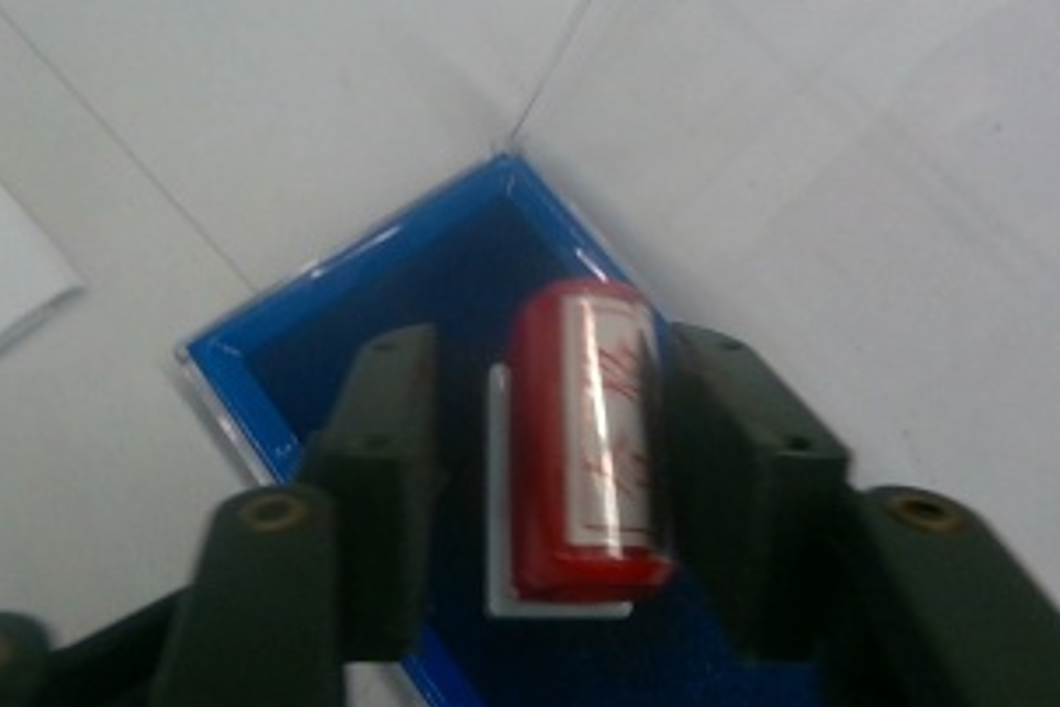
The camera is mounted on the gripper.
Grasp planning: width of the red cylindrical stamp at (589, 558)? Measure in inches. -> about 0.7 in
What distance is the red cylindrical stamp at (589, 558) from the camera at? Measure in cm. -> about 9.1 cm
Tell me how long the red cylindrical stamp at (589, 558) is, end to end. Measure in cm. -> about 4.3 cm
